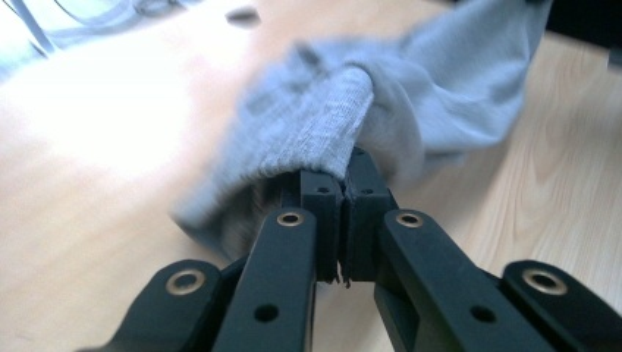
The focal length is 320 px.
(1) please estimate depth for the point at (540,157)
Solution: approximately 11.5 inches
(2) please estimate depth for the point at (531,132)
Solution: approximately 12.4 inches
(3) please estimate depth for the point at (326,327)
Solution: approximately 7.7 inches
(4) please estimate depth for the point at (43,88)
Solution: approximately 13.2 inches
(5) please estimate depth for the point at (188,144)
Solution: approximately 11.4 inches
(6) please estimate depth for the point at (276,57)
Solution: approximately 15.2 inches
